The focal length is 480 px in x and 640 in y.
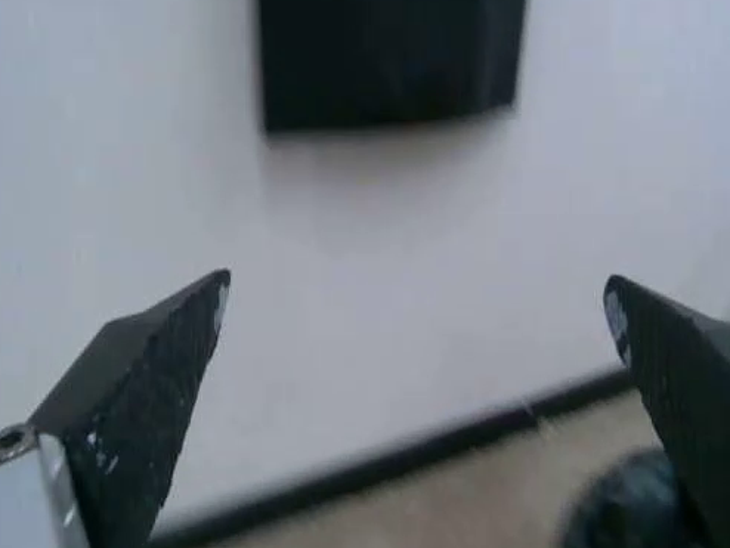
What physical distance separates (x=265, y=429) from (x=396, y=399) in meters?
0.181

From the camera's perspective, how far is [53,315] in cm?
46.2

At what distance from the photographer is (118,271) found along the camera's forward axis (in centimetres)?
47.1

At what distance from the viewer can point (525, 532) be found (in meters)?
0.649

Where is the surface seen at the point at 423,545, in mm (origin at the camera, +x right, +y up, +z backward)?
(78, -273, -634)

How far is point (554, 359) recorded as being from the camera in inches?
29.89

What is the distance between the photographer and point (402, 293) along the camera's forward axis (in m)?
0.609

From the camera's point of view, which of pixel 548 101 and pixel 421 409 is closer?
pixel 548 101

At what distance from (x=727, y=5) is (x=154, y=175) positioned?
29.23 inches

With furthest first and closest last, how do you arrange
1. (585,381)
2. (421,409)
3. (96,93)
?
1. (585,381)
2. (421,409)
3. (96,93)

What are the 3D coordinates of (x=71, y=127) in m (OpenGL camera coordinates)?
(-0.252, 0.094, -0.419)

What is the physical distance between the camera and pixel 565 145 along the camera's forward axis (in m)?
0.623

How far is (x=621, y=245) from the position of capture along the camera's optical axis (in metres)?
0.726

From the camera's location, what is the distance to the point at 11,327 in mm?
453

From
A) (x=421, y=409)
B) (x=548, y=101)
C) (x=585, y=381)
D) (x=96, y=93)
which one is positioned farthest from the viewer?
(x=585, y=381)

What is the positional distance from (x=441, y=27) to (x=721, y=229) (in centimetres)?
64.5

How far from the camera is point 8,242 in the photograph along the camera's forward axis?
42.9 centimetres

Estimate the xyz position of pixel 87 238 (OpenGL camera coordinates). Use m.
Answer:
(-0.258, 0.025, -0.452)

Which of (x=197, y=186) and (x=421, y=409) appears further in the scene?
(x=421, y=409)

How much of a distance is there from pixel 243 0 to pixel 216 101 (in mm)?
71

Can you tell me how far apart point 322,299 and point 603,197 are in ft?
1.378

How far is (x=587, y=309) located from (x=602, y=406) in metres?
0.166

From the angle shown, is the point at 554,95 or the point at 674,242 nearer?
the point at 554,95
